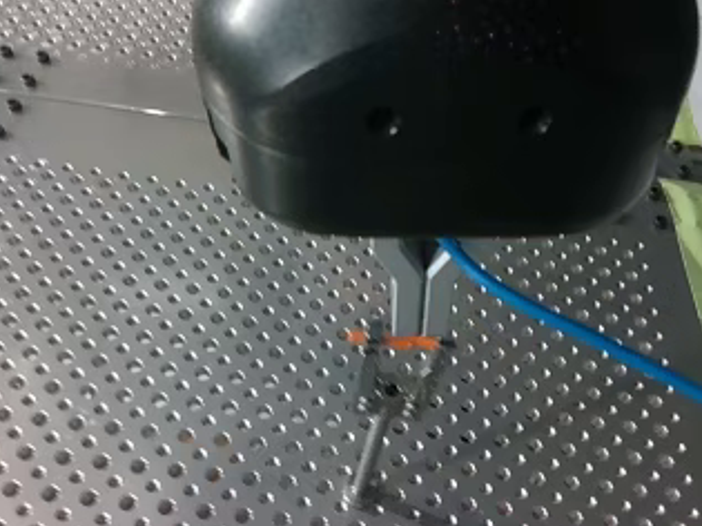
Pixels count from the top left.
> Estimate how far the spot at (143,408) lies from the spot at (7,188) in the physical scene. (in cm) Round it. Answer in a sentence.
The spot at (7,188) and the spot at (143,408) are 20 cm apart.
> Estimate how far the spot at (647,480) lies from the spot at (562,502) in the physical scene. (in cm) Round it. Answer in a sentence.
The spot at (562,502) and the spot at (647,480) are 6 cm apart.
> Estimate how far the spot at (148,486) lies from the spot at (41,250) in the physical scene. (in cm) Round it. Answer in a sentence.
The spot at (41,250) and the spot at (148,486) are 18 cm apart.
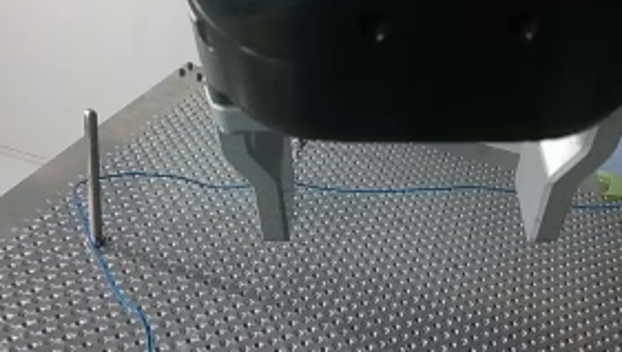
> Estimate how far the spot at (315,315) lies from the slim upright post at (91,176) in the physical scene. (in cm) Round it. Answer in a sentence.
The slim upright post at (91,176) and the spot at (315,315) are 26 cm apart.
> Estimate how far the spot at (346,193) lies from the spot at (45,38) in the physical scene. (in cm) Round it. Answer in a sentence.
The spot at (45,38) and the spot at (346,193) are 122 cm apart.
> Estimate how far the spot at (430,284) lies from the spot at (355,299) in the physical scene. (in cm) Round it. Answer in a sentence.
The spot at (355,299) and the spot at (430,284) are 10 cm apart.
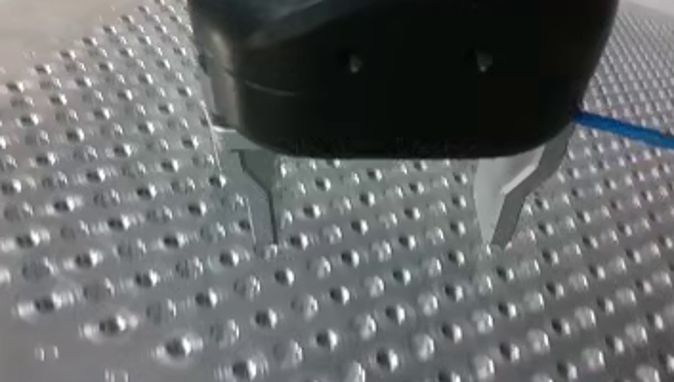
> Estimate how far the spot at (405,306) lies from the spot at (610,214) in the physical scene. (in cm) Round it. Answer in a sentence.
The spot at (610,214) and the spot at (405,306) are 14 cm apart.
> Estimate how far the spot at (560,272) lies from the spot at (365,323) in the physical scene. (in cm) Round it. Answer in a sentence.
The spot at (365,323) and the spot at (560,272) are 9 cm apart.
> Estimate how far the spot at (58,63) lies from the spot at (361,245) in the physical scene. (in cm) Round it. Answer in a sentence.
The spot at (361,245) and the spot at (58,63) are 17 cm apart.
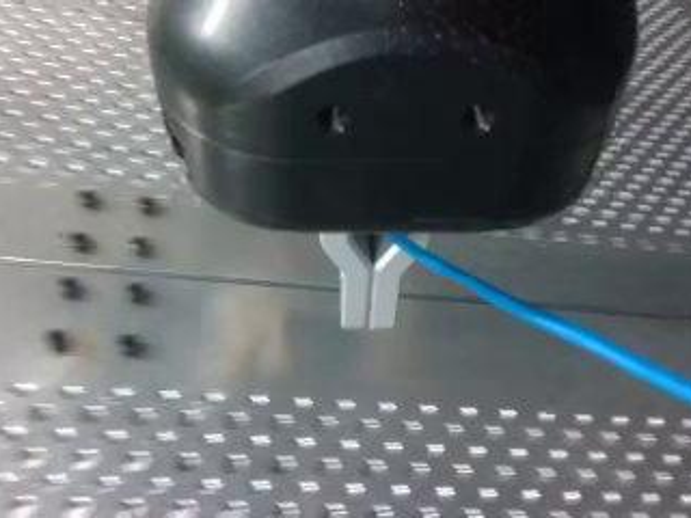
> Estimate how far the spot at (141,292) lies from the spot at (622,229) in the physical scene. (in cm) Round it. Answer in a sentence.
The spot at (622,229) and the spot at (141,292) are 30 cm apart.
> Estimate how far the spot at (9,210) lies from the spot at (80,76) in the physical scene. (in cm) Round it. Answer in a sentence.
The spot at (80,76) and the spot at (9,210) are 12 cm apart.
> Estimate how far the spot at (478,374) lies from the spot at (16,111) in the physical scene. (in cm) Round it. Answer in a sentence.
The spot at (16,111) and the spot at (478,374) are 30 cm apart.
